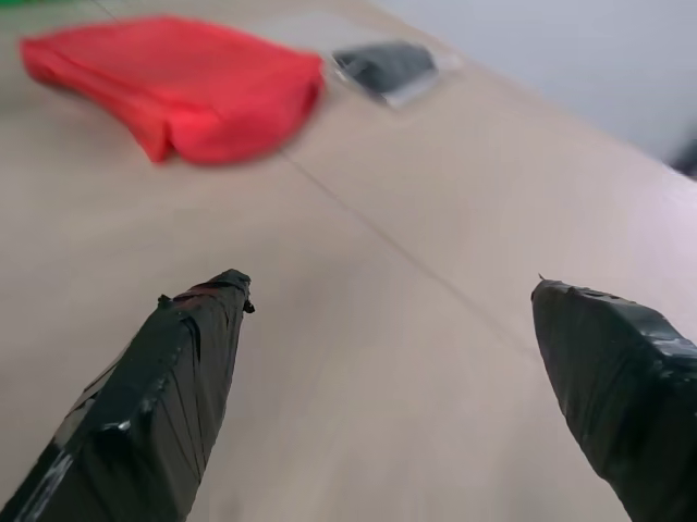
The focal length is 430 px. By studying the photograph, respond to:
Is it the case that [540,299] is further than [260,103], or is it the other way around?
[260,103]

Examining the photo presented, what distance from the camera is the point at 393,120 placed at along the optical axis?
41.9 centimetres

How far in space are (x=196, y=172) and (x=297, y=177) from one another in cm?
7.6

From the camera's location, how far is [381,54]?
451 millimetres

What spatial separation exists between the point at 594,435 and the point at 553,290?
3.0 cm

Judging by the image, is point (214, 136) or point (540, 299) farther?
point (214, 136)

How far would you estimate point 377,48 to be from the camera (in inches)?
18.17

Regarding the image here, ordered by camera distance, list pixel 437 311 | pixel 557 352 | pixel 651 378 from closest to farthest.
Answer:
pixel 651 378 → pixel 557 352 → pixel 437 311

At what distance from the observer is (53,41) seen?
35.0 centimetres

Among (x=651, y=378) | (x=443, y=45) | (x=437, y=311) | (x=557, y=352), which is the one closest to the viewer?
(x=651, y=378)

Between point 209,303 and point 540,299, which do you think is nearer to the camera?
point 209,303

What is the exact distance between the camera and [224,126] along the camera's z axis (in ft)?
1.02

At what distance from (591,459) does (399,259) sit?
22.2 cm

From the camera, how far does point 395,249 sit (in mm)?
304

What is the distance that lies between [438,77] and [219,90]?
0.28 metres

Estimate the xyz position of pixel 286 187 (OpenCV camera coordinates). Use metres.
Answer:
(-0.043, -0.056, 0.326)

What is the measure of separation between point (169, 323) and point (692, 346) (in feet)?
0.27

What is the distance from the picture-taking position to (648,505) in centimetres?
6.4

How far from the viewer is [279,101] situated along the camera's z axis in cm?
34.7

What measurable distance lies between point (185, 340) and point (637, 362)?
0.07 m

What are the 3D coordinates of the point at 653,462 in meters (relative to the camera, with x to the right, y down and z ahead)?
(0.046, 0.030, 0.062)

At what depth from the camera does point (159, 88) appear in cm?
32.0

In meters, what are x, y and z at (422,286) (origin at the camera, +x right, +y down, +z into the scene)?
(0.051, 0.017, 0.284)
